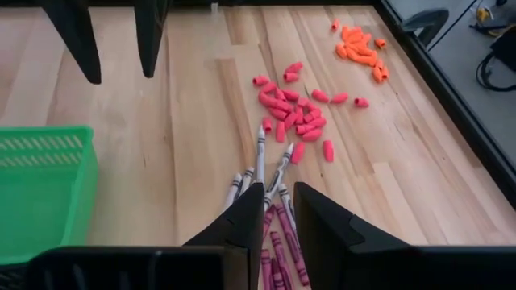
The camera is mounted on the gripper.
I'm aiming for the maroon crayon seen at (282, 213): left or right from here? Reply in plain English.
Answer: In the photo, the maroon crayon seen at (282, 213) is found to the right of the gripper.
Compute the distance along the gripper's forward axis from the finger tips to the maroon crayon seen at (282, 213). Report lengths in millimeters. Reply in plain English.
Answer: The approach depth from the fingertips to the maroon crayon seen at (282, 213) is about 131 millimeters.
